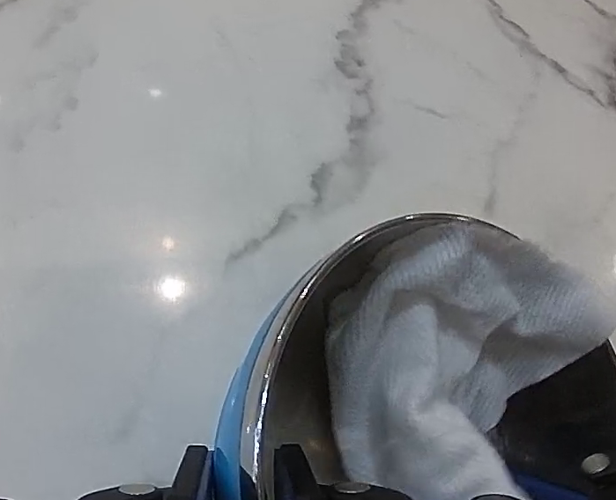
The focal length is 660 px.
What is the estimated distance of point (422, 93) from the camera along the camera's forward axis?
1.192 feet

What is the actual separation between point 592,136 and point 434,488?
0.291m

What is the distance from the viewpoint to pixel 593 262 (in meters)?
0.307

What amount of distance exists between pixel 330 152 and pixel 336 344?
0.530 feet

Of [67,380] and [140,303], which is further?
[140,303]

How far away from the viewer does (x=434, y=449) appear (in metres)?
0.159

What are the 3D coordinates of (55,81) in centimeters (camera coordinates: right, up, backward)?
(-13.0, 9.1, -32.1)

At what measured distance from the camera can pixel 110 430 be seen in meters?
0.213

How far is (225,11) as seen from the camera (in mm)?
385

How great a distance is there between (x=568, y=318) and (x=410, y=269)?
4.8 cm

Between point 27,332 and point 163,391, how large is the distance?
5.8cm

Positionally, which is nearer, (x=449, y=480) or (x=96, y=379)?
(x=449, y=480)

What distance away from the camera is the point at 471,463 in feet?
0.517

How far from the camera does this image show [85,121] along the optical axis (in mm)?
305

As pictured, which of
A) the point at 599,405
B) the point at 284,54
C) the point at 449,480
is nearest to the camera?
the point at 449,480

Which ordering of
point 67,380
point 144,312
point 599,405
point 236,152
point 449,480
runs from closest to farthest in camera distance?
point 449,480
point 599,405
point 67,380
point 144,312
point 236,152

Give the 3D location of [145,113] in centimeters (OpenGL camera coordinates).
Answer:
(-7.9, 6.8, -31.5)

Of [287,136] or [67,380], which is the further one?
[287,136]

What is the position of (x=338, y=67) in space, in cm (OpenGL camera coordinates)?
(1.9, 10.4, -36.4)

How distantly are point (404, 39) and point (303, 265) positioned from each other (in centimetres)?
19.8

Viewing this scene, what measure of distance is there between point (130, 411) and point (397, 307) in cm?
10.6

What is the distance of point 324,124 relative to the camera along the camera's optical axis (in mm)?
330

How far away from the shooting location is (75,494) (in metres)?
0.197
